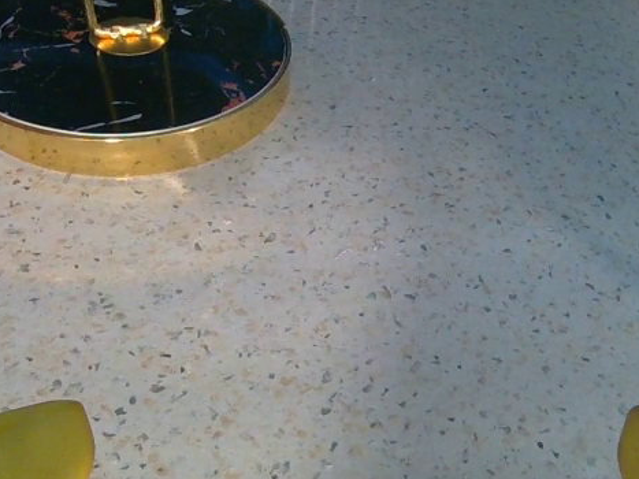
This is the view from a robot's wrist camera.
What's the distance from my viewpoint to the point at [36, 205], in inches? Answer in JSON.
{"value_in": 8.3}
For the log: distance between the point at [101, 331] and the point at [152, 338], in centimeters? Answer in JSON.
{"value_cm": 1.7}
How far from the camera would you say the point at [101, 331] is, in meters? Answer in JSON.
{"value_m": 0.179}
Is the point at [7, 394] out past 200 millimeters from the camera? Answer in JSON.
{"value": false}
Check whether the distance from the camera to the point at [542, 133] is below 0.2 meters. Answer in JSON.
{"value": false}
